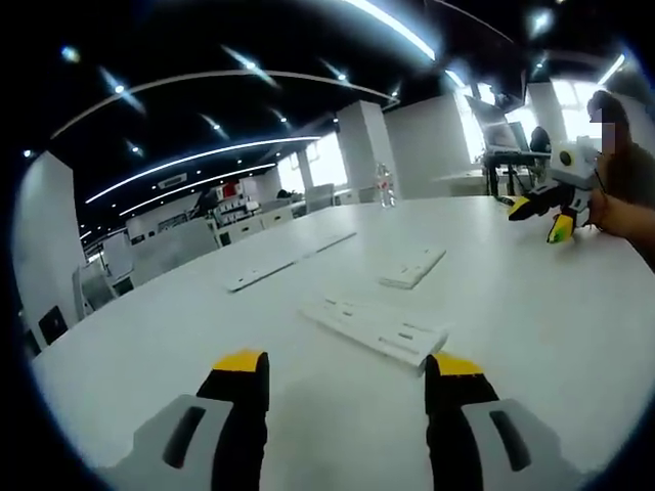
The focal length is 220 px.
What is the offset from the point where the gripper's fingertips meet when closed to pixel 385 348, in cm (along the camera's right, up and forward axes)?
(3.3, -1.9, 2.0)

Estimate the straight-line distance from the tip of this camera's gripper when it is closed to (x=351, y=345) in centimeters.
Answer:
4.0

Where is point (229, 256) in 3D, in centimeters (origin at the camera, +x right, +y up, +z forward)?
(-34.7, -1.2, 60.2)

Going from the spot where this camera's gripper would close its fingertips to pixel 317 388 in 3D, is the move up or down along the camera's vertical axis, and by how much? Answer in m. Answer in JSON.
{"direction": "down", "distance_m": 0.038}

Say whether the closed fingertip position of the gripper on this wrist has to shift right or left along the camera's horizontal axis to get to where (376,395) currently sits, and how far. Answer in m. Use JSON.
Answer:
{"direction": "right", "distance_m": 0.022}

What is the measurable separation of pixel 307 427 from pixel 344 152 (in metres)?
4.723

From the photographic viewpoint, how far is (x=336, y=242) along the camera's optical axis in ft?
1.496

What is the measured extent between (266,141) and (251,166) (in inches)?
50.61

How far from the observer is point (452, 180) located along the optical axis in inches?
72.66

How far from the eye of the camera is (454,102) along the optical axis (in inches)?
124.55

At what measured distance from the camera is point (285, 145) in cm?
536.3

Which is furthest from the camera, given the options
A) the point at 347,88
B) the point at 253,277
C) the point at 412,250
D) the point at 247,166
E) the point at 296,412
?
the point at 247,166

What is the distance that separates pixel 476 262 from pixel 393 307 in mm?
126

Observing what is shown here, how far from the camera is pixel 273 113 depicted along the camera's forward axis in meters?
3.484

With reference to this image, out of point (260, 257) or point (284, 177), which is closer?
point (260, 257)

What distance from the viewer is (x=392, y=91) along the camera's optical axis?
11.188 feet

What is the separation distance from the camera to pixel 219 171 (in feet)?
16.847

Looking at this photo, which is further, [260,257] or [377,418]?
[260,257]

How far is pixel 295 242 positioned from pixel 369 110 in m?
4.291

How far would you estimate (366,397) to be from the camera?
10.7 centimetres

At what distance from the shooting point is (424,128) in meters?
3.881

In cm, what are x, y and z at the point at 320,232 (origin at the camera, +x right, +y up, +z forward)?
(-6.0, 5.4, 59.0)

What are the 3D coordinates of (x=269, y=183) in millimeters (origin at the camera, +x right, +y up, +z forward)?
(-2097, 1977, 5760)

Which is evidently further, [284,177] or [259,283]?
[284,177]

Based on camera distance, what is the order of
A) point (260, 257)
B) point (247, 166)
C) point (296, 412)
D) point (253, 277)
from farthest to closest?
point (247, 166)
point (260, 257)
point (253, 277)
point (296, 412)

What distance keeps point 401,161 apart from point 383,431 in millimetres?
5149

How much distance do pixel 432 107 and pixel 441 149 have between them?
98.2cm
